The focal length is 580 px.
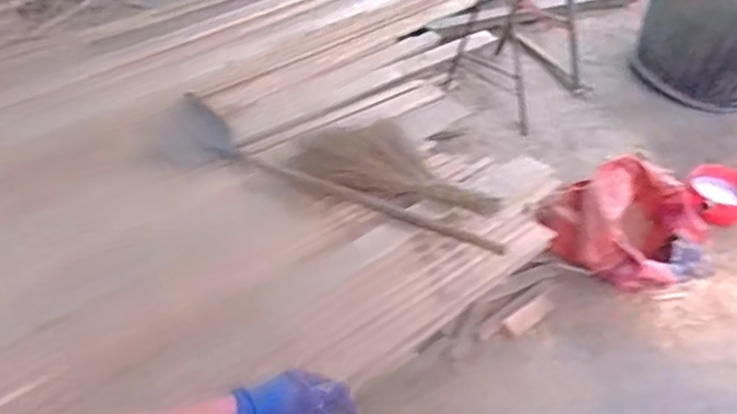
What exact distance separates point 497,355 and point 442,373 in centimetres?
17.0

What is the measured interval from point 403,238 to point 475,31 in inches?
50.58

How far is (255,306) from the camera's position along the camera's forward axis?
5.045 ft

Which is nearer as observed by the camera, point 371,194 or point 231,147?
point 371,194

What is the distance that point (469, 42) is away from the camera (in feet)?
8.050

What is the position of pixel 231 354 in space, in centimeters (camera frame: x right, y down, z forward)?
(-34.0, 36.7, 144.5)

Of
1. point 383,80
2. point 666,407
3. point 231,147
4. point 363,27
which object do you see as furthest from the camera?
point 363,27

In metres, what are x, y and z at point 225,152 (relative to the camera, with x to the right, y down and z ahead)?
(-0.528, -0.202, 2.145)

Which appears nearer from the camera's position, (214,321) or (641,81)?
(214,321)

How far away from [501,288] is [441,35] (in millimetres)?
1411

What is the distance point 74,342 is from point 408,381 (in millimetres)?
905

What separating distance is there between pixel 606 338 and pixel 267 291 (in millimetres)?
980

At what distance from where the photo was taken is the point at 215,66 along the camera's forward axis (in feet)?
8.406

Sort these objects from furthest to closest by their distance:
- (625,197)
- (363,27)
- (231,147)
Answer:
(363,27) > (231,147) > (625,197)

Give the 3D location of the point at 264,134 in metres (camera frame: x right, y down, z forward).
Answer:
(-0.396, -0.277, 2.225)

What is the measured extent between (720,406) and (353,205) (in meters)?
1.135

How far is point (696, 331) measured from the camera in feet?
5.623

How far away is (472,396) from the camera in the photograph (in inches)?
61.38

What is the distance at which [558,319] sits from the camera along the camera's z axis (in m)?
1.712

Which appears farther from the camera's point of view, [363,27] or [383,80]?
[363,27]

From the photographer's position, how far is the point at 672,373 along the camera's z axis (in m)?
1.600

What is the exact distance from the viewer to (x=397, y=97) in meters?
2.446

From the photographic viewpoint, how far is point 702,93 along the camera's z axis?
2.377 metres
